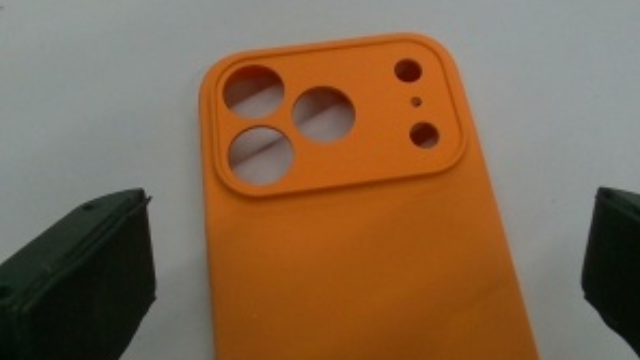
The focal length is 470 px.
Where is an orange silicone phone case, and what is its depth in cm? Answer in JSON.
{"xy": [373, 343], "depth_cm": 11.1}
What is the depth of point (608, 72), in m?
0.149
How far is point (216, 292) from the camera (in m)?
0.115
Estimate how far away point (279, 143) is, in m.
0.140
